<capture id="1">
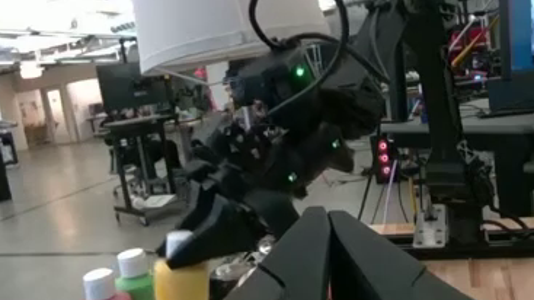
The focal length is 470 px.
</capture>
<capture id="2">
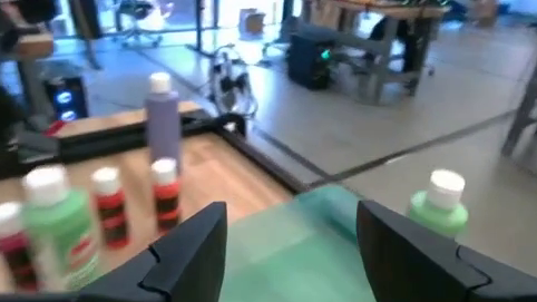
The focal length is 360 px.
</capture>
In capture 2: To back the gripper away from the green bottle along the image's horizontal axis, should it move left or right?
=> left
